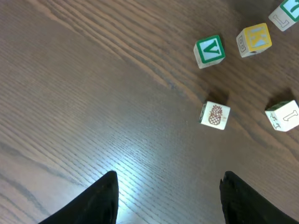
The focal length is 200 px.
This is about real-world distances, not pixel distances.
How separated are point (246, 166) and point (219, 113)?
0.300ft

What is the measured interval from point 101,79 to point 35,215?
218 millimetres

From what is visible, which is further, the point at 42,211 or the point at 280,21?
the point at 42,211

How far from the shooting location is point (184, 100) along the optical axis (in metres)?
0.280

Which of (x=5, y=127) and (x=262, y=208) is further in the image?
(x=5, y=127)

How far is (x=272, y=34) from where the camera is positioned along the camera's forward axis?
0.871 ft

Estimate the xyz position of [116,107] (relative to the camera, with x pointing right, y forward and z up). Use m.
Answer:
(-0.045, 0.291, 0.006)

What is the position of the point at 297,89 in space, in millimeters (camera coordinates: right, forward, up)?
(205, 261, 31)

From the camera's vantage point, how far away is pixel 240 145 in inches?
10.67

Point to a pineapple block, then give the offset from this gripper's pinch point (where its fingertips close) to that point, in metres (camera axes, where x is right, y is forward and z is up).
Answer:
[216, 115], offset (0.075, 0.150, 0.030)

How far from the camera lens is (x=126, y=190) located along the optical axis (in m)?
0.290

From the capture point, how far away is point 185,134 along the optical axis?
11.01 inches

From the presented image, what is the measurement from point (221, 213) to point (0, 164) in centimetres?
32.5

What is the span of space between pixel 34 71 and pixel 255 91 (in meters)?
0.314

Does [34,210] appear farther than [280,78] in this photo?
Yes

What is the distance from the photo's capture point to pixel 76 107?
297 mm

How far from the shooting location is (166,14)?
282 millimetres

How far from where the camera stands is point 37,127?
30.4 cm
